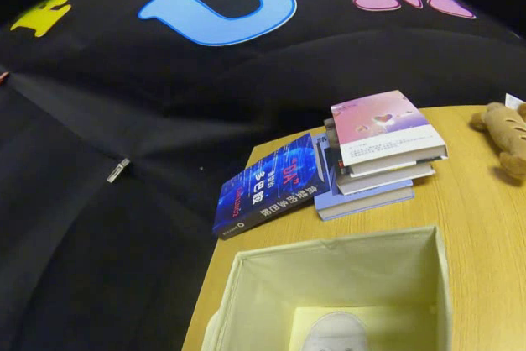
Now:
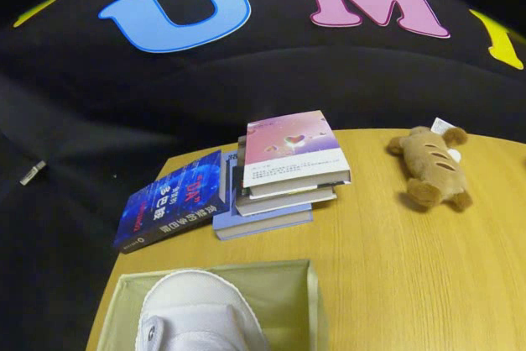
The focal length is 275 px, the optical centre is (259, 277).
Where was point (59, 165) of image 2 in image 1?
[143, 162]
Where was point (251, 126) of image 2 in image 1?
[334, 108]
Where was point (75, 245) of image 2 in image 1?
[168, 237]
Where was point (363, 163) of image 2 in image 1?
[451, 139]
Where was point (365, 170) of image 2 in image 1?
[455, 146]
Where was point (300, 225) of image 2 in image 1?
[403, 202]
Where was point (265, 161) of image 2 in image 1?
[360, 140]
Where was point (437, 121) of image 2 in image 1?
[508, 97]
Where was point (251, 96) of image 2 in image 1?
[323, 83]
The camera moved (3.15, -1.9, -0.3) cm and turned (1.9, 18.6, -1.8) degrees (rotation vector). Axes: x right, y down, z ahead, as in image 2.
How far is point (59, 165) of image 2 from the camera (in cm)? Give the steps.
Match in image 1: (143, 162)
Lens distortion: too large to triangulate
Estimated depth ~ 63.7 cm
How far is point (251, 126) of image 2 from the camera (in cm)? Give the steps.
Match in image 1: (334, 108)
Lens distortion: too large to triangulate
Estimated depth ~ 47.9 cm
